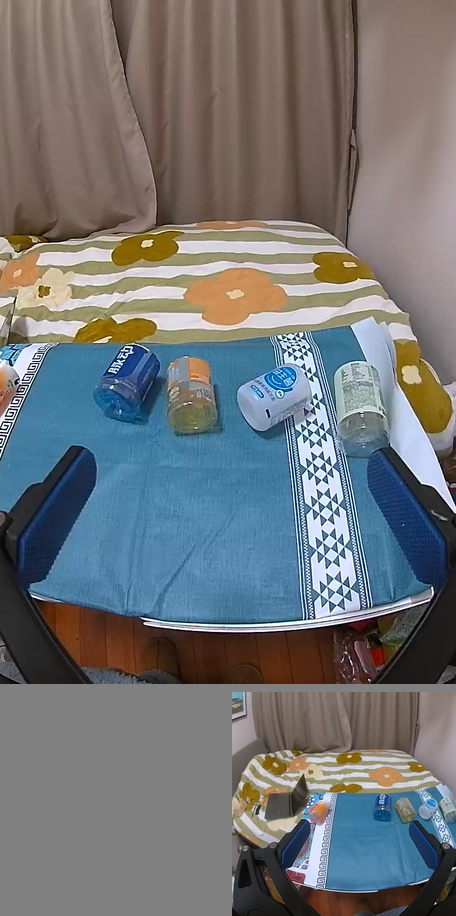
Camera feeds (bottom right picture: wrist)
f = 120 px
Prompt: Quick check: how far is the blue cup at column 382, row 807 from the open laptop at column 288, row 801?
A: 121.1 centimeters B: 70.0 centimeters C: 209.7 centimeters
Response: B

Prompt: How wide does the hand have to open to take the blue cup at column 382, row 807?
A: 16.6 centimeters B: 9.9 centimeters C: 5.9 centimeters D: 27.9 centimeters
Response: C

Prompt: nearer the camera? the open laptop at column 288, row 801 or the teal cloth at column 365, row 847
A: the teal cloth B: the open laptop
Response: A

